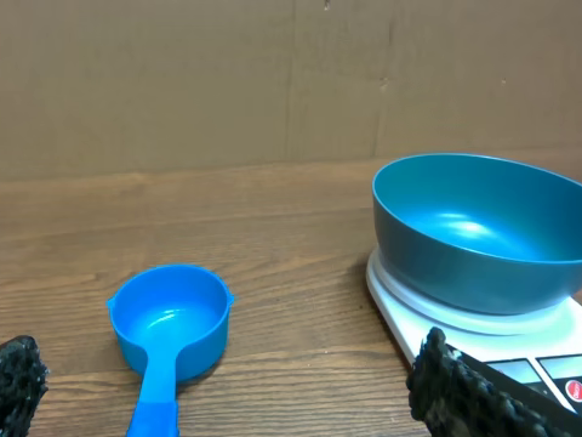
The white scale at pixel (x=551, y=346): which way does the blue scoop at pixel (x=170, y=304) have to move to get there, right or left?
right
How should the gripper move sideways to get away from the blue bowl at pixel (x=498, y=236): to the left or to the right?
left
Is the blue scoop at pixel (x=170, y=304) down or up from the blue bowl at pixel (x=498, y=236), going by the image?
down
